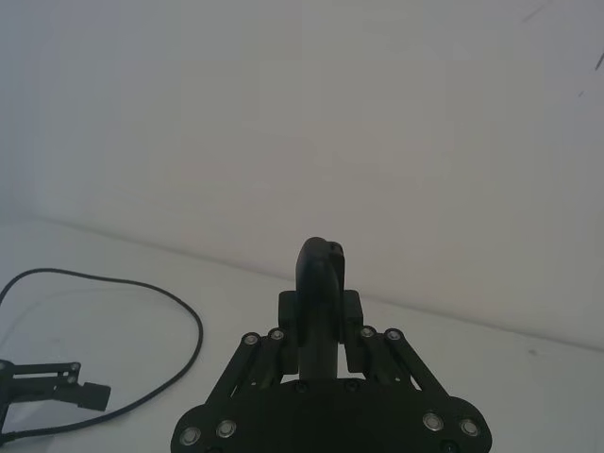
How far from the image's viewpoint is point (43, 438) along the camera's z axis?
0.312m

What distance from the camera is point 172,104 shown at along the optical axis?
0.518 m

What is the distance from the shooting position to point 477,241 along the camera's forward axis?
1.550ft

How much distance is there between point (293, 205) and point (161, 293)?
21.2 centimetres

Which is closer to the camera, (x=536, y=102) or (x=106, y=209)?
(x=536, y=102)

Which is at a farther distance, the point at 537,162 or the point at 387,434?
the point at 537,162

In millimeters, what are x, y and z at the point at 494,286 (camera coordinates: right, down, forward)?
(258, 79, 489)

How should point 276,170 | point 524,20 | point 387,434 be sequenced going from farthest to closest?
point 276,170 > point 524,20 > point 387,434

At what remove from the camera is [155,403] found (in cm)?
34.6

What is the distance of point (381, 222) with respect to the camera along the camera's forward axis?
49.9cm

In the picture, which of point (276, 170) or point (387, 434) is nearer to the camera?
point (387, 434)

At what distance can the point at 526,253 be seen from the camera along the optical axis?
461 mm

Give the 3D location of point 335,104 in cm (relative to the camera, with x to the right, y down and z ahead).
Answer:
(4.5, -15.1, 45.7)

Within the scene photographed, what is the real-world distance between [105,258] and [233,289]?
21.5 centimetres

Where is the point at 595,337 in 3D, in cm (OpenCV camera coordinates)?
(37.5, 14.0, 46.5)

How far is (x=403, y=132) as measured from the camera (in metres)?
0.447

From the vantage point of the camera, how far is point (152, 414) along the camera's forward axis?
33.5cm

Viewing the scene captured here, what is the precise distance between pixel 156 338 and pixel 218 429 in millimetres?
355

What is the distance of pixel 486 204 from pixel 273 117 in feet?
0.947

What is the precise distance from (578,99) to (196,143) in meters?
0.461

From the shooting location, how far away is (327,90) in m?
0.453

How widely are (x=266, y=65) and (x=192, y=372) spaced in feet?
1.203

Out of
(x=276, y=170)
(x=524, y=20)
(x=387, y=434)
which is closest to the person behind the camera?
(x=387, y=434)
